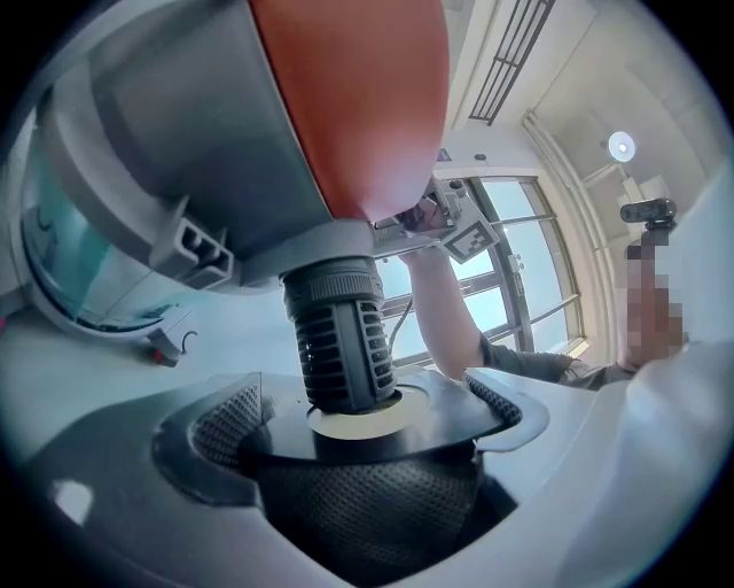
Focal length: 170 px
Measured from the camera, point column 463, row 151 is 2.17 m away.
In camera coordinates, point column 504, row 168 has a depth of 2.15 m.
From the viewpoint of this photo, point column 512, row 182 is 2.40 m away.
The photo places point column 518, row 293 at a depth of 2.13 m.
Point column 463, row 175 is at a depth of 2.32 m.
